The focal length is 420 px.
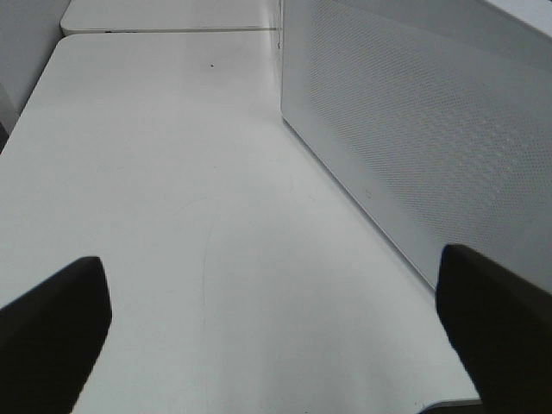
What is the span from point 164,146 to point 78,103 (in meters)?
0.15

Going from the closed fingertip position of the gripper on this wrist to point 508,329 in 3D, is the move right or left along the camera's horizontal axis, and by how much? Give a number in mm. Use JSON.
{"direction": "right", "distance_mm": 50}

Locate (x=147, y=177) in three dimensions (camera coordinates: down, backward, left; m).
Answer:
(-0.013, -0.500, 0.149)

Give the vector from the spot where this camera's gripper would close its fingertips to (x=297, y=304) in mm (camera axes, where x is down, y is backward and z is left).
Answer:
(76, -277, -22)

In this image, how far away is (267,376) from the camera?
35.7cm

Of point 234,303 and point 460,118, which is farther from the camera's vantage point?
point 234,303

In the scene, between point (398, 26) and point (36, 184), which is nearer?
point (398, 26)

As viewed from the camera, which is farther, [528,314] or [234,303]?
[234,303]

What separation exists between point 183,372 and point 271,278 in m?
0.11

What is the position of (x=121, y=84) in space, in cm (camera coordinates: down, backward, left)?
(-14.9, -61.6, 22.0)

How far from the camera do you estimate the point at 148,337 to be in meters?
0.38

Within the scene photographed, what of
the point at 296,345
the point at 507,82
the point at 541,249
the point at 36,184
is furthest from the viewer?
the point at 36,184

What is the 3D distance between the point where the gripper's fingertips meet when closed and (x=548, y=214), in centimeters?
22.3

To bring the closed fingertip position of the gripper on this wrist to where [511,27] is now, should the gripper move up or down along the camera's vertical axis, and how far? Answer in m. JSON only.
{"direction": "up", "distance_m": 0.122}

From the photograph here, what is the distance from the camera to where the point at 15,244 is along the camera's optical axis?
438mm

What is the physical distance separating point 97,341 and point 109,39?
68.3 centimetres

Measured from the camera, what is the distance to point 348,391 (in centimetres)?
35.0

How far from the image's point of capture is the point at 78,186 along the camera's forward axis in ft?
1.61

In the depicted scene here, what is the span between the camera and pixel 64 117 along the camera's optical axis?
0.57 meters

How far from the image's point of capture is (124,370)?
35.9cm

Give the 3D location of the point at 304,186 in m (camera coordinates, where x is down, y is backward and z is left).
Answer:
(-0.002, -0.492, -0.034)

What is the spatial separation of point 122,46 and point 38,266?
400mm

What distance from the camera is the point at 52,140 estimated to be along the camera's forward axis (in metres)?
0.54

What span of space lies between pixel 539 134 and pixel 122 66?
0.57 metres

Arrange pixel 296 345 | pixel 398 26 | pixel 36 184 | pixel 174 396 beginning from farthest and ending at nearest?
pixel 36 184
pixel 296 345
pixel 174 396
pixel 398 26

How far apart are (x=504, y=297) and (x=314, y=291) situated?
1.066 feet

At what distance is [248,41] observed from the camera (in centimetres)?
69.4
